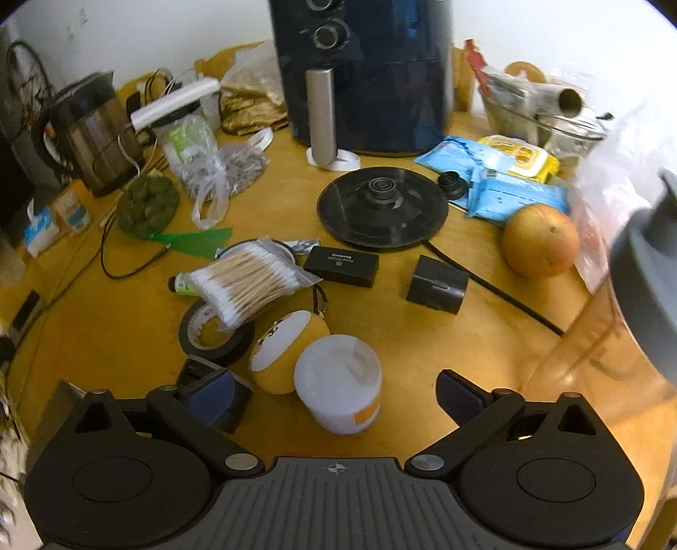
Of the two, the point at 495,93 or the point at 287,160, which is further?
the point at 287,160

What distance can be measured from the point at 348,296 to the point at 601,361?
23.1 cm

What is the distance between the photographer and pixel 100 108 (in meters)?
0.409

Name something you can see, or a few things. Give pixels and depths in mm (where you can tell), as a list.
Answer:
- yellow plush toy (283, 351): 212 mm
- air fryer (363, 68): 320 mm
- clear container (593, 351)
- black block (438, 284): 249 mm
- white jar (338, 383)
- orange fruit (541, 241): 236 mm

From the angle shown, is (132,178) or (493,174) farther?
(132,178)

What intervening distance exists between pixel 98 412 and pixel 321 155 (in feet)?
1.260

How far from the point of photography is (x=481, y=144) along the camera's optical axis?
36.4 cm

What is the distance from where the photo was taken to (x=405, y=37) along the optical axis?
28.2 cm

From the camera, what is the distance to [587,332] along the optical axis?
12.5 cm

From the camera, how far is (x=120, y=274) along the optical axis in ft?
1.175

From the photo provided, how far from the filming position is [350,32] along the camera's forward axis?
28.1cm

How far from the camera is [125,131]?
48.5 centimetres

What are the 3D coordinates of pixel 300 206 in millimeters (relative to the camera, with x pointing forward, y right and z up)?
(382, -43, 110)

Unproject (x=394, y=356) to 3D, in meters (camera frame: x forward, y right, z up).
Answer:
(0.252, 0.048, -0.050)

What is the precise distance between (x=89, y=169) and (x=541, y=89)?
78.2cm

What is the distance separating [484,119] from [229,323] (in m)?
0.595

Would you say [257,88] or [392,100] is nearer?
[392,100]

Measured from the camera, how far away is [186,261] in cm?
35.2
